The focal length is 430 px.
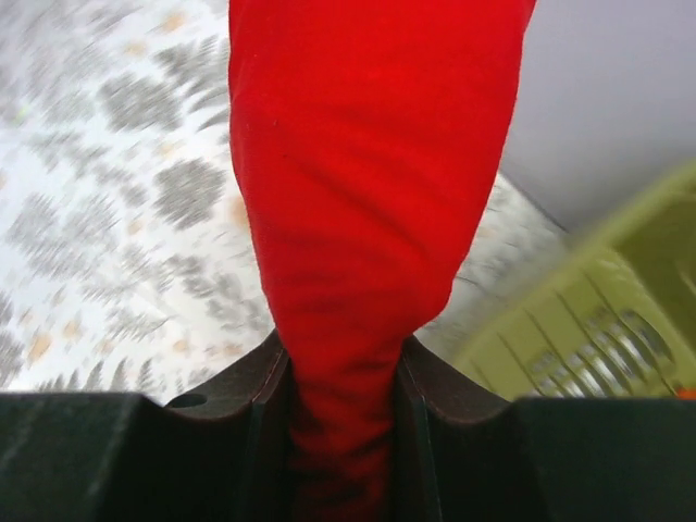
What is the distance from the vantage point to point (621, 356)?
0.365 metres

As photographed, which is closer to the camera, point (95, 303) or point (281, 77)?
point (281, 77)

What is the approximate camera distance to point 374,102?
83mm

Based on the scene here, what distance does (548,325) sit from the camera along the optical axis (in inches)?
14.35

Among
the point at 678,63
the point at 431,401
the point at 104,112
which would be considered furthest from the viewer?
the point at 104,112

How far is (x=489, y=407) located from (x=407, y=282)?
0.032 m

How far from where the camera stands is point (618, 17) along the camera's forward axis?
0.797 ft

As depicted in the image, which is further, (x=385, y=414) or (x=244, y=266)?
(x=244, y=266)

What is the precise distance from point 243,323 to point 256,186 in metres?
0.285

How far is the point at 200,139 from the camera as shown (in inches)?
14.79

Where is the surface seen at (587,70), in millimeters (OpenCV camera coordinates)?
(158, -129, 280)

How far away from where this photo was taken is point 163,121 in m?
0.375

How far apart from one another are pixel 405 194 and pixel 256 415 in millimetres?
51

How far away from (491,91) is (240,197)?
30.8 cm

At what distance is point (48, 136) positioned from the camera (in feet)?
1.192

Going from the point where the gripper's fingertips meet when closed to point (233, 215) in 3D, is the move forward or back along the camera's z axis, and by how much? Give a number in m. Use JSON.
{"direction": "forward", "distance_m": 0.220}

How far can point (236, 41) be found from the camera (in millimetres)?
97

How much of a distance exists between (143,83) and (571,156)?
37.3 centimetres

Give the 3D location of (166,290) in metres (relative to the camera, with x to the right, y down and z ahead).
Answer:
(-0.152, 0.021, 0.356)

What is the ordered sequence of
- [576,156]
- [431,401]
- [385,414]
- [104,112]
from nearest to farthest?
1. [431,401]
2. [385,414]
3. [576,156]
4. [104,112]

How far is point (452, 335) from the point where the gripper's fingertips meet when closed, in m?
0.247

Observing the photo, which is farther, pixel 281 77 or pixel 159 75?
pixel 159 75

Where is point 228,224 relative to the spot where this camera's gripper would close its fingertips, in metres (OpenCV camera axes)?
(-0.102, -0.055, 0.219)

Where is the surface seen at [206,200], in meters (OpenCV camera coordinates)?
(-0.123, -0.056, 0.369)

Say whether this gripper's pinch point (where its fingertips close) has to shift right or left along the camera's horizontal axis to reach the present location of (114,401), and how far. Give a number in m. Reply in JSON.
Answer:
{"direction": "left", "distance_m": 0.018}

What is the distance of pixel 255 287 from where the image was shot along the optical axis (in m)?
0.364

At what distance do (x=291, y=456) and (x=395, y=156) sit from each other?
7.1 cm
